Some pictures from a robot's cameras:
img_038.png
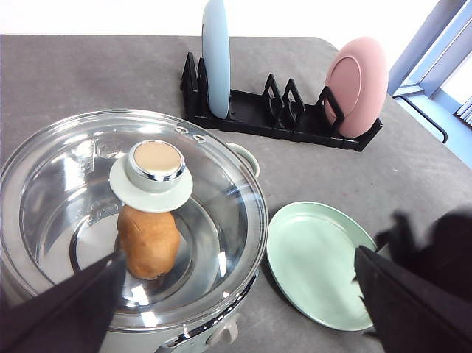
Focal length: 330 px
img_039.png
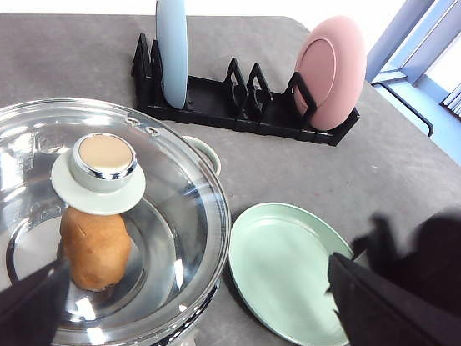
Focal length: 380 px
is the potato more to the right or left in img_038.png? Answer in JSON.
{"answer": "left"}
